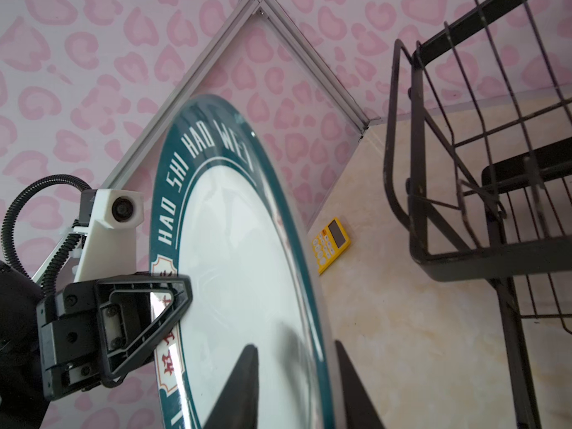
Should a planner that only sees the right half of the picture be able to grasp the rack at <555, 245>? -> yes
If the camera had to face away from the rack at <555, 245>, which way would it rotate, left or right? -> left
